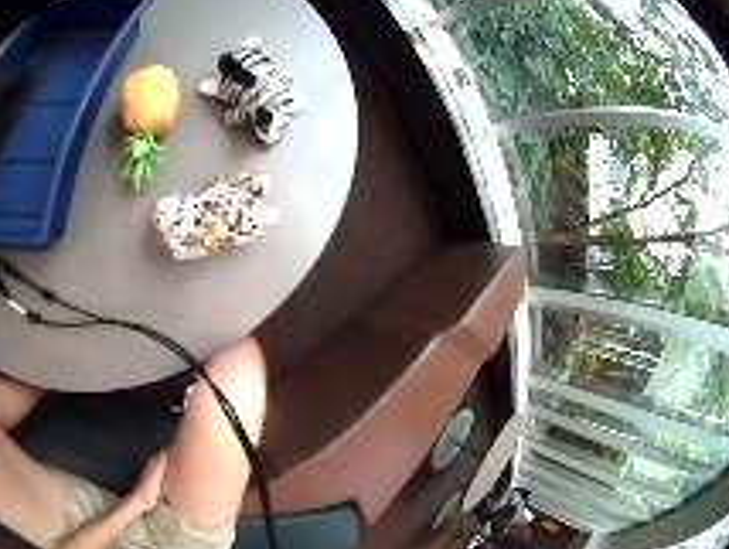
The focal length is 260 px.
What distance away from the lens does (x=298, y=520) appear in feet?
1.677

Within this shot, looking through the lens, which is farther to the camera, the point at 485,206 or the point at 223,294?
the point at 485,206

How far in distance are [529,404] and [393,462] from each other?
2.665 m

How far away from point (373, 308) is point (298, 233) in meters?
0.734

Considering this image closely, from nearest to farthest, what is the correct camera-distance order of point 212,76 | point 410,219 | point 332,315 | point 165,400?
point 212,76, point 165,400, point 332,315, point 410,219

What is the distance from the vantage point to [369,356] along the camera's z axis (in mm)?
845

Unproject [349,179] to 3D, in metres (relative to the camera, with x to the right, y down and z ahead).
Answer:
(-0.027, -0.190, 0.497)

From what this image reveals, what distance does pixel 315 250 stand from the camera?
46.3cm

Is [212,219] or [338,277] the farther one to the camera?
[338,277]

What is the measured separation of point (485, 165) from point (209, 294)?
132.2 cm

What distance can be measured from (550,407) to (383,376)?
277.2cm

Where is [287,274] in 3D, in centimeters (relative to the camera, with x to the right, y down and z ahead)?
(-13.2, -0.1, 43.3)

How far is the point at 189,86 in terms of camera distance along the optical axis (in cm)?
29.3

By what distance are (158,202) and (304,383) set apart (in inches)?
28.76

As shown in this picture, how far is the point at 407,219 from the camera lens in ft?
4.307

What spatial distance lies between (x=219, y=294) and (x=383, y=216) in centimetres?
95.3

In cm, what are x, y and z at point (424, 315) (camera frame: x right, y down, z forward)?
(22.1, 14.7, 93.4)

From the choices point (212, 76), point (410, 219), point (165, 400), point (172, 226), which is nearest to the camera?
point (172, 226)

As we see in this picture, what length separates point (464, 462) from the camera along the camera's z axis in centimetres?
225.9

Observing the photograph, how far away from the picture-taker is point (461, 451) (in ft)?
7.078

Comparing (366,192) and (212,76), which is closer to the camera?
(212,76)

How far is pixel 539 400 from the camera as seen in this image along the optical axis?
2348 mm

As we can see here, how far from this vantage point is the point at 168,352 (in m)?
0.307
